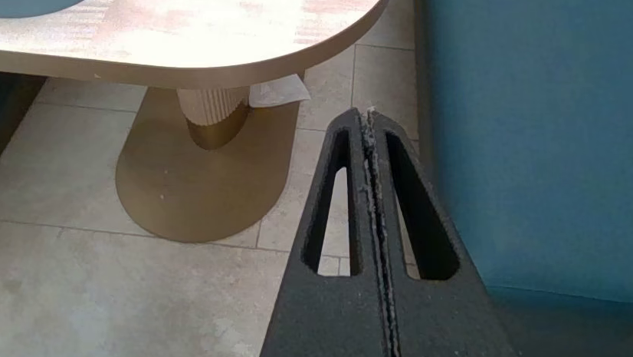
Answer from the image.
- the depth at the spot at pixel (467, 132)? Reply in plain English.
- 646 mm or so.
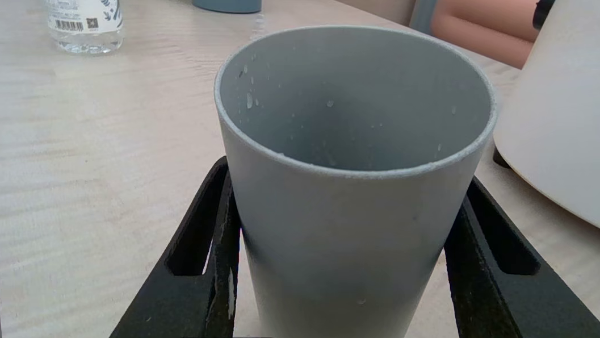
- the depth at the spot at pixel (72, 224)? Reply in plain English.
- 190 mm or so.
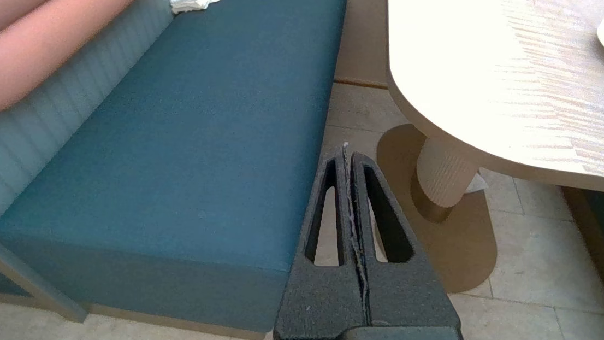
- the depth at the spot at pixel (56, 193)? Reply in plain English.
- 659 mm or so.
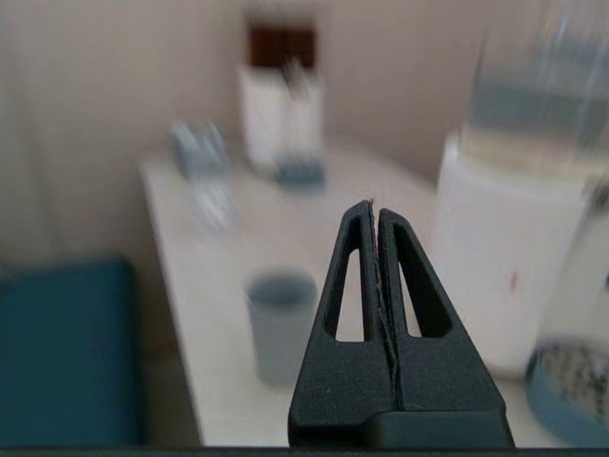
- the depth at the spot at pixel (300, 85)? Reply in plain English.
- 1124 mm or so.
